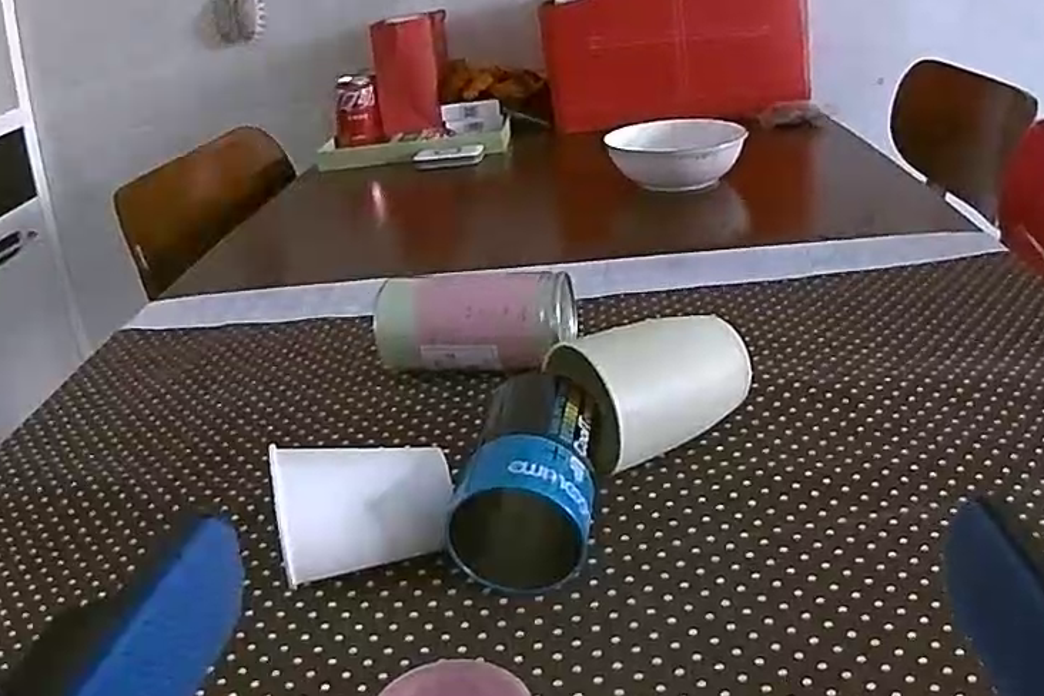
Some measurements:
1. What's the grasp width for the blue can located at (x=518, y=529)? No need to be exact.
62 millimeters
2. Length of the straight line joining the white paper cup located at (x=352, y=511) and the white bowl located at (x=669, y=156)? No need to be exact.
662 millimeters
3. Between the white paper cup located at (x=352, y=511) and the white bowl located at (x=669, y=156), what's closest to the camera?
The white paper cup
